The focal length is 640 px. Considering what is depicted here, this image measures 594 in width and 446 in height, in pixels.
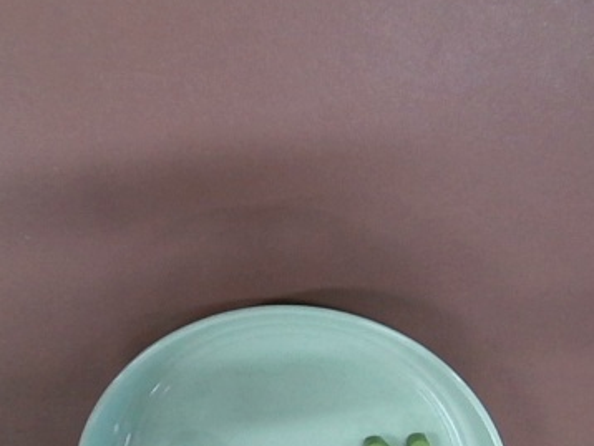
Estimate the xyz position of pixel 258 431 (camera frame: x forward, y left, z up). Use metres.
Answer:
(0.297, 0.018, -0.099)

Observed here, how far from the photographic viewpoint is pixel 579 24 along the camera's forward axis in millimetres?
259

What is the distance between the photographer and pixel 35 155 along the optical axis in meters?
0.285

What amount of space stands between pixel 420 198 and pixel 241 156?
7.9cm

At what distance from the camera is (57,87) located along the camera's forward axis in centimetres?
28.0

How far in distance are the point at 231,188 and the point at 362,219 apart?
0.058 m

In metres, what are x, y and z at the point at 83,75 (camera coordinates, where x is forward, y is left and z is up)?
(0.278, 0.090, 0.062)

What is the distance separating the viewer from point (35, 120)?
28.3 centimetres

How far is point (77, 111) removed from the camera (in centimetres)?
28.1

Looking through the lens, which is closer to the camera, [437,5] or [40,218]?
[437,5]

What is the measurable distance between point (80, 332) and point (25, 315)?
0.027 metres

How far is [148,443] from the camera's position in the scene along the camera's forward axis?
0.301 metres

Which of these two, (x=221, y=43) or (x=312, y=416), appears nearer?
(x=221, y=43)

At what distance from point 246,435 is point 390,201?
12.9 centimetres

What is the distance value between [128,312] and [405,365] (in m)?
0.128

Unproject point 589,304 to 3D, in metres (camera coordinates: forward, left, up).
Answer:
(0.277, -0.129, -0.036)

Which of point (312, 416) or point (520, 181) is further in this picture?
point (312, 416)

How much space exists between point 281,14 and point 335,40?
0.025 meters

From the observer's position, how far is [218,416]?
0.973 feet

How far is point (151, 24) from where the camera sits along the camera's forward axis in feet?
0.893

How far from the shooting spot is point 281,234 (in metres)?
0.283
